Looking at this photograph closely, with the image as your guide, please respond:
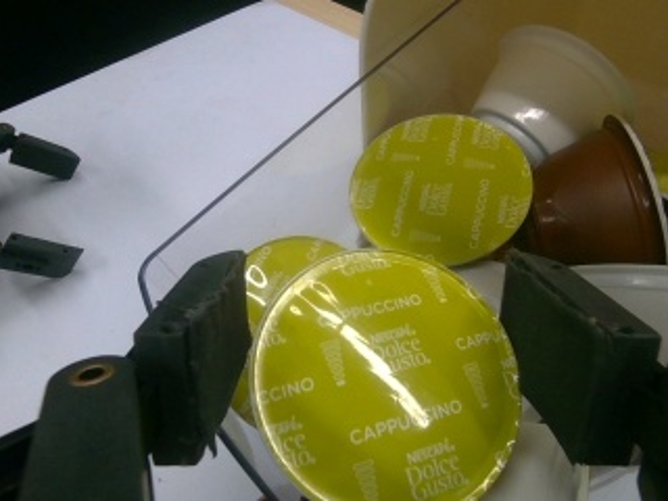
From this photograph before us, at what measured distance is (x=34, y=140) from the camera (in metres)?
0.317

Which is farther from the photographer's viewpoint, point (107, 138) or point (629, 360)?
point (107, 138)

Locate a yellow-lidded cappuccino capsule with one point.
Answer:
(383, 385)

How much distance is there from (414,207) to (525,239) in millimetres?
32

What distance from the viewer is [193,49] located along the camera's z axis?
0.459 m

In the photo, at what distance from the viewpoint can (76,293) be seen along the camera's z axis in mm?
280

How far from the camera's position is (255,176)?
0.343m

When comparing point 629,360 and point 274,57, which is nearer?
point 629,360

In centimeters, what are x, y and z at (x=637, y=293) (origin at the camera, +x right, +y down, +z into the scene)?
(6.6, 0.9, 9.9)

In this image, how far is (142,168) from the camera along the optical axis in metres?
0.351

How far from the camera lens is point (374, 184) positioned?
13.4 cm

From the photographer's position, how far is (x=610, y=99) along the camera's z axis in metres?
0.135

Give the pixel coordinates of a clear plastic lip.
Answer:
(205, 213)

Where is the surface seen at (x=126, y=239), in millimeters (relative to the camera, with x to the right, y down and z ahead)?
(-141, -8, 308)

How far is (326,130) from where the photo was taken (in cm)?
37.7

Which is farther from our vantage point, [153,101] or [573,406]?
[153,101]

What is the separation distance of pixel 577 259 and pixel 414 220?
0.142 ft

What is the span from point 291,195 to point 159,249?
98mm

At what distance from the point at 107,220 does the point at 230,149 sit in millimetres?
107
